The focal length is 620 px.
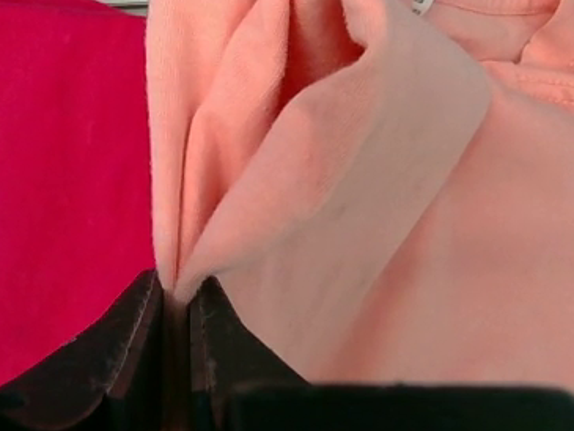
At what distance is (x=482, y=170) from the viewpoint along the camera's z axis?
0.244m

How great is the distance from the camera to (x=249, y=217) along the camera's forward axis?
5.08 inches

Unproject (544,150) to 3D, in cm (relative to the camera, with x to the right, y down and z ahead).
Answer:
(9.5, -2.4, 24.2)

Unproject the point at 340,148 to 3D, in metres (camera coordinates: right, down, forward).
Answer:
(0.012, -0.015, 0.142)

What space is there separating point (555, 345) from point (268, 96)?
0.564ft

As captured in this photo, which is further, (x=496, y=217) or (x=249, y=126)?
(x=496, y=217)

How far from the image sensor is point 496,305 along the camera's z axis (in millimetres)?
249

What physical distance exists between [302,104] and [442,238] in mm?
130

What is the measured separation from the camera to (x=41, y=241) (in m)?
0.303

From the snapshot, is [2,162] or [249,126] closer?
[249,126]

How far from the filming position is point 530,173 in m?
0.243

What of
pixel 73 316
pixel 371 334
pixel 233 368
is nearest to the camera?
pixel 233 368

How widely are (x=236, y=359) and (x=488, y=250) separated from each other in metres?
0.178

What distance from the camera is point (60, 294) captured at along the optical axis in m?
0.300

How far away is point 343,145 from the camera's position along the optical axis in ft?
0.469

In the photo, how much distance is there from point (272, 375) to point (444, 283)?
17.6 centimetres

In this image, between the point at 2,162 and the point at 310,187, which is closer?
the point at 310,187

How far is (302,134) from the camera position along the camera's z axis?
0.448 ft

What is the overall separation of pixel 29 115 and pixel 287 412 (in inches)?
11.87

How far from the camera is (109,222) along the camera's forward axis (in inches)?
11.71

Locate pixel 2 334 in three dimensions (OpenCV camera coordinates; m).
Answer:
(-0.148, 0.062, 0.303)

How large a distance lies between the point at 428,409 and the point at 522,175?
22.4cm

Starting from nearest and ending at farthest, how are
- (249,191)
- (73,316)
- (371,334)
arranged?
1. (249,191)
2. (371,334)
3. (73,316)
